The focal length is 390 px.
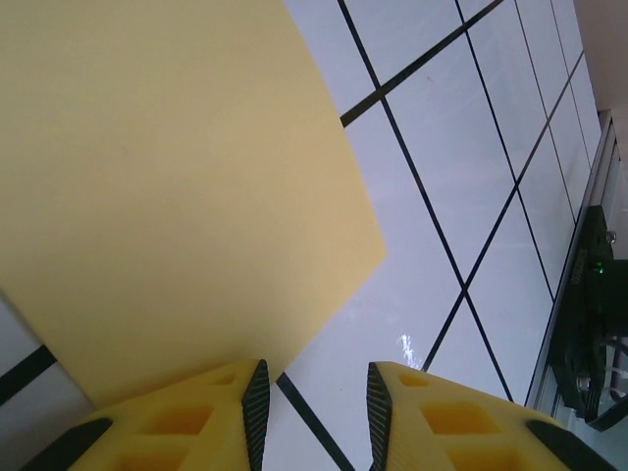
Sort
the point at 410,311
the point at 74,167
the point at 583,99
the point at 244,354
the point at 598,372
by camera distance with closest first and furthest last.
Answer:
the point at 74,167, the point at 244,354, the point at 410,311, the point at 598,372, the point at 583,99

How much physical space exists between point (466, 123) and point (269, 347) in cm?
16.0

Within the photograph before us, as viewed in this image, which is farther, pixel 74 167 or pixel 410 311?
pixel 410 311

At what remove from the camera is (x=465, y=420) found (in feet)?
0.230

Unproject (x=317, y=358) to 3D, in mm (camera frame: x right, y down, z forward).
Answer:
(2, 37, 117)

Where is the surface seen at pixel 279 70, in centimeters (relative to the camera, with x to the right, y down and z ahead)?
(-1.0, -5.0, 11.5)

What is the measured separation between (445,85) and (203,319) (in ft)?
0.531

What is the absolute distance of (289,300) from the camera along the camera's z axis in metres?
0.111

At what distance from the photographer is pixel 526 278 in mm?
245

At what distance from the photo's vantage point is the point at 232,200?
0.329 feet

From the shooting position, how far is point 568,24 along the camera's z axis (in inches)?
14.78

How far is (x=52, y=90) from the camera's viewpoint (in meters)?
0.074

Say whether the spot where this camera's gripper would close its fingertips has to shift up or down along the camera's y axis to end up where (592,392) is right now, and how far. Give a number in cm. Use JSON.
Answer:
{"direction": "down", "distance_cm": 8.2}

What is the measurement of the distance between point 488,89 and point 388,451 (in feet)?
0.707

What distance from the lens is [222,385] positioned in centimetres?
7.8

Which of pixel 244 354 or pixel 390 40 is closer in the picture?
pixel 244 354

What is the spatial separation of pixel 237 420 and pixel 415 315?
0.104 meters

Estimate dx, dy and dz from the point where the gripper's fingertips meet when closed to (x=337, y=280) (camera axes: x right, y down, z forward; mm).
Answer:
(7, -21, 32)

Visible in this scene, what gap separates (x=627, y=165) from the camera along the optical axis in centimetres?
52.7

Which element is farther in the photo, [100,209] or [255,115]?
[255,115]

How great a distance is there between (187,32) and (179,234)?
1.97 inches

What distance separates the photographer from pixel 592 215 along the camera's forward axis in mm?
363

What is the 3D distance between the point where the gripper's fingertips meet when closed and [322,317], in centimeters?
2.8

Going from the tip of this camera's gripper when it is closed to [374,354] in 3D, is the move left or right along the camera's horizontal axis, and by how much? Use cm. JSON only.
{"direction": "right", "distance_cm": 2.0}

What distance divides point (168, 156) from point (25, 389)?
0.053 metres

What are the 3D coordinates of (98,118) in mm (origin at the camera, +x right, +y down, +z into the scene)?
(-44, -25, 80)

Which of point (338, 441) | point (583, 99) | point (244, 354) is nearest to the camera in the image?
point (244, 354)
